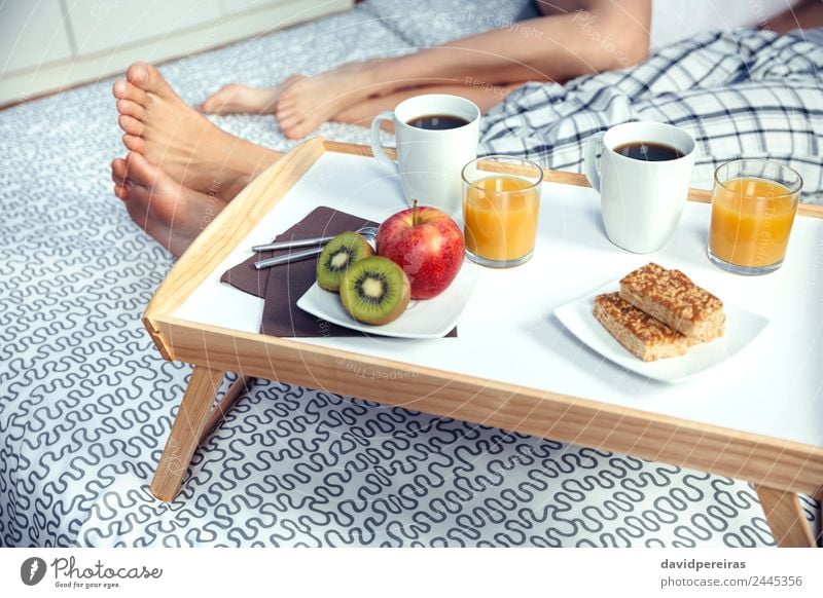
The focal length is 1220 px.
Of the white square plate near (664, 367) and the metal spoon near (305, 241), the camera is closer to the white square plate.
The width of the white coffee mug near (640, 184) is 3 in.
